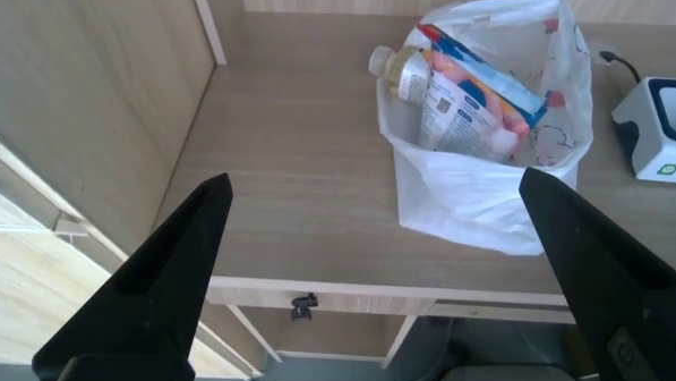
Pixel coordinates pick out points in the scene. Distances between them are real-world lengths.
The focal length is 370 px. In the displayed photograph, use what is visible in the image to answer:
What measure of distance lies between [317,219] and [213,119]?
201 mm

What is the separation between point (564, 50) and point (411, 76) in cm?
16.7

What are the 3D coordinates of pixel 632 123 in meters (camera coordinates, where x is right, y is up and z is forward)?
(0.340, 0.078, 0.442)

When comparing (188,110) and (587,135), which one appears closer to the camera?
(587,135)

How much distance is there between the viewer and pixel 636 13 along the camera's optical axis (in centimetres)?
60.1

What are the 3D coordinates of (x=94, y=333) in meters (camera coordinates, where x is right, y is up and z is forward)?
(-0.047, -0.028, 0.072)

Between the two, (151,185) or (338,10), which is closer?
(151,185)

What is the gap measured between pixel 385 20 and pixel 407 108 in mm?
218

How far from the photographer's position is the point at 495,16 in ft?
1.47

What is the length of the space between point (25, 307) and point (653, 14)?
3.177 feet

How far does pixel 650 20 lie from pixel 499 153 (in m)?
0.49

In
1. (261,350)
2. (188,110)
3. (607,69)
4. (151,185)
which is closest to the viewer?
(151,185)

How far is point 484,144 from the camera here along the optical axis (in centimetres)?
36.6

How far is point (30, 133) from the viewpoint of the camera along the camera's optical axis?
0.800 ft

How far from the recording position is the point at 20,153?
238mm

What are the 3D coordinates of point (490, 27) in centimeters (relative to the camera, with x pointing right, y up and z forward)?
(18.2, 19.4, 45.9)

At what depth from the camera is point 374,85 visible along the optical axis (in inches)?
20.60

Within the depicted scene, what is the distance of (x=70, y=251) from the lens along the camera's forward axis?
11.94 inches

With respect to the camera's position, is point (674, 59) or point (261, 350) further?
point (261, 350)

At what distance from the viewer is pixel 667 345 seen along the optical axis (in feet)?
0.23

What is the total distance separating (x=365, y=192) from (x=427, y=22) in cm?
23.2

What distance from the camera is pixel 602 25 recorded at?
614mm

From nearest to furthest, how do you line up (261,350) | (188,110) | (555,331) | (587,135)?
(587,135) → (188,110) → (261,350) → (555,331)
